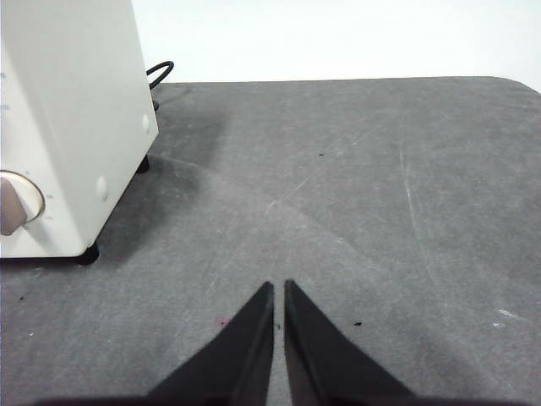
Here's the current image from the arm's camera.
Q1. What's the range from the camera to point <325, 210> (cm)?
A1. around 35.6 cm

Q2. Is the gap between the camera and point <215, 287> smaller than 20 cm? (yes/no)
A2. no

Q3. I want to know how far point <524, 254> is from the camera. In cm, please.
A3. around 30.3 cm

Q4. How far is point <9, 43> from where the picture was taken (cm)?
A4. around 19.1 cm

Q5. What's the z-distance of point <357, 284> from the camera (cm)?
A5. around 27.9 cm

